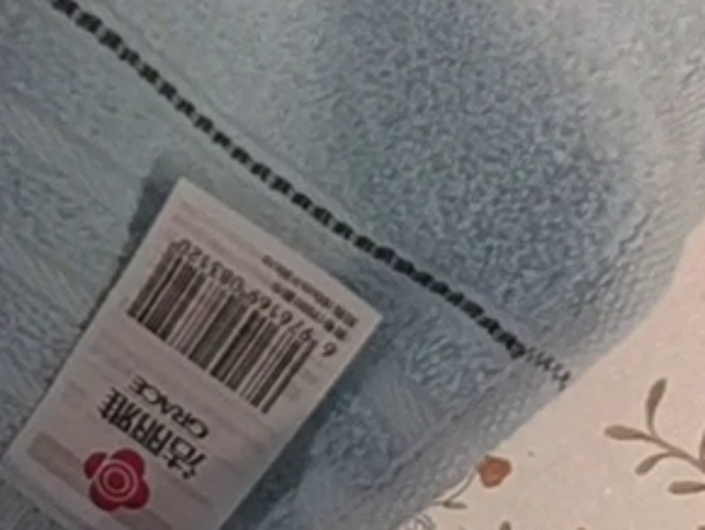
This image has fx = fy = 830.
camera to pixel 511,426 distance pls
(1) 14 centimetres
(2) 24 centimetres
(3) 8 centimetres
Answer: (1)
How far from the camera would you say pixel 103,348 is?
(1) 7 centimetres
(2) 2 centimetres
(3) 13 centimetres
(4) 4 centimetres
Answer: (3)
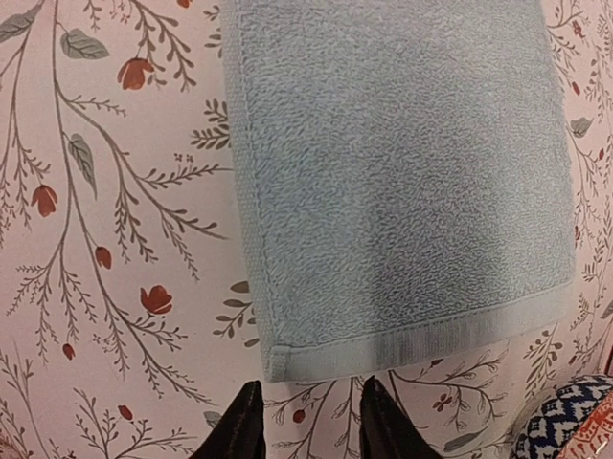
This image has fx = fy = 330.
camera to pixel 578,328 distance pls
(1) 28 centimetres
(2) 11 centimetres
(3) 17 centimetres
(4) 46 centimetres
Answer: (3)
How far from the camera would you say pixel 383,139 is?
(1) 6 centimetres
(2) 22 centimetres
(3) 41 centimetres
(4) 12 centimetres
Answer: (4)
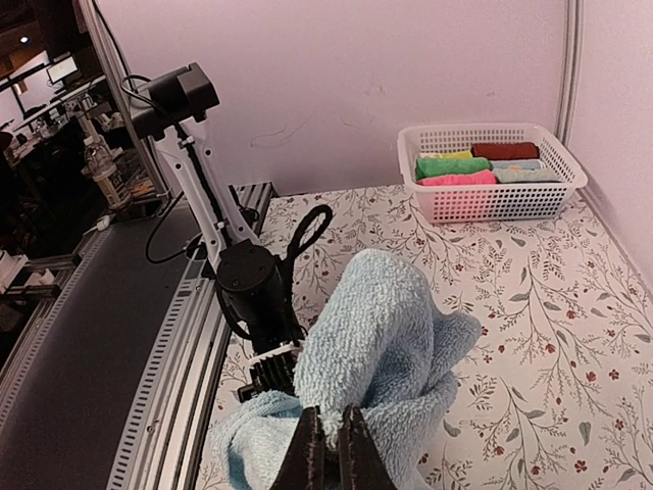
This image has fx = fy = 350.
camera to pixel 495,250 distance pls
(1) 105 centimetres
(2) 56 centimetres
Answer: (2)
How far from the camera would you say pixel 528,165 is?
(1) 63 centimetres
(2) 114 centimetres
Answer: (1)
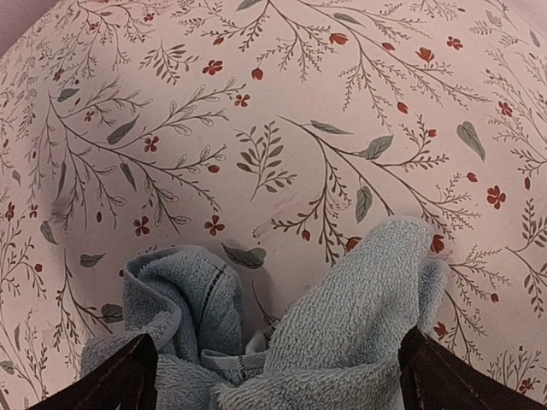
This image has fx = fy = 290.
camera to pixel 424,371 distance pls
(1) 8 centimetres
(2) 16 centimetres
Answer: (1)
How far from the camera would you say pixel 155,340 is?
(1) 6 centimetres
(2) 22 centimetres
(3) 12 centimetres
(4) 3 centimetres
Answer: (3)
